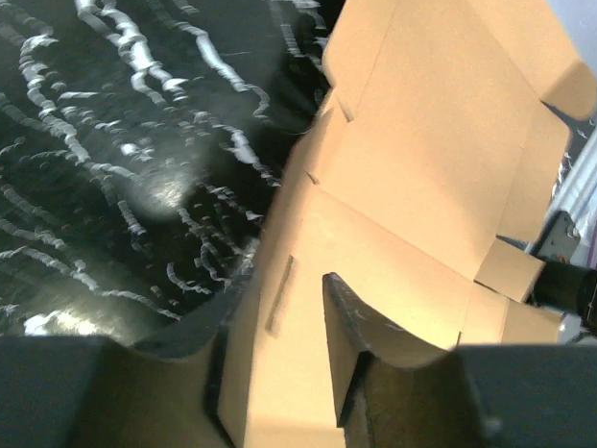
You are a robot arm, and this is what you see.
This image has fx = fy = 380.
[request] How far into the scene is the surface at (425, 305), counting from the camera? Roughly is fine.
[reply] 15in
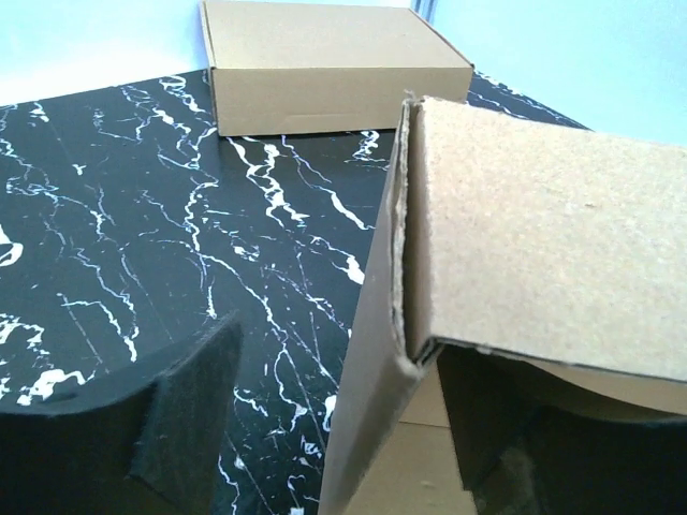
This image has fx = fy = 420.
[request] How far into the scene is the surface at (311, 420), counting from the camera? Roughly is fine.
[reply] 9in
